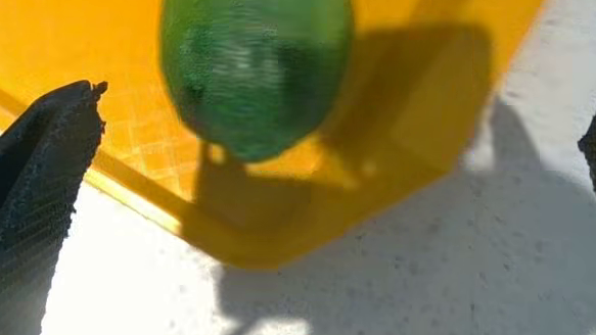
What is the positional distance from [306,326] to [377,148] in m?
0.07

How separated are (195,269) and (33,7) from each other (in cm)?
11.6

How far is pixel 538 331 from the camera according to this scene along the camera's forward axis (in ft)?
0.86

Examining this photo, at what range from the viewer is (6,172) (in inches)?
3.78

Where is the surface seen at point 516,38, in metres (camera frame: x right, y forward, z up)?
(0.077, 0.232, 0.046)

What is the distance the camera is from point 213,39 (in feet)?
0.63

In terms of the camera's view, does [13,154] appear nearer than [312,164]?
Yes

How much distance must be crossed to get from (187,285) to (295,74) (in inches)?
3.91

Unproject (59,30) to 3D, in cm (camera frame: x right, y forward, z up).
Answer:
(-9.0, 24.4, 5.2)

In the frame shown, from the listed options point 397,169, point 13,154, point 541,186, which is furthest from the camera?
point 541,186

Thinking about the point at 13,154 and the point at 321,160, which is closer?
the point at 13,154

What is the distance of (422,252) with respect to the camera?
0.26 metres

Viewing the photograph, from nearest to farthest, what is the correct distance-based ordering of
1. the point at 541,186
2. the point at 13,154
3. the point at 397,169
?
the point at 13,154, the point at 397,169, the point at 541,186

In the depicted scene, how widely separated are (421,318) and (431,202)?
0.04m

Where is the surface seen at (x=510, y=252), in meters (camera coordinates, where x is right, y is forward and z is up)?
(0.083, 0.261, -0.033)

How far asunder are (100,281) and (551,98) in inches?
7.43

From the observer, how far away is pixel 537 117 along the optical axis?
263mm

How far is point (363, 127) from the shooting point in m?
0.24

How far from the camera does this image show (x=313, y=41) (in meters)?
0.19

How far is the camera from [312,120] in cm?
20.8

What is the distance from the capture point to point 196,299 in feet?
0.82

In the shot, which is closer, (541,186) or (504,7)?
(504,7)

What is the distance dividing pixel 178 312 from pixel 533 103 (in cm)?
16.0
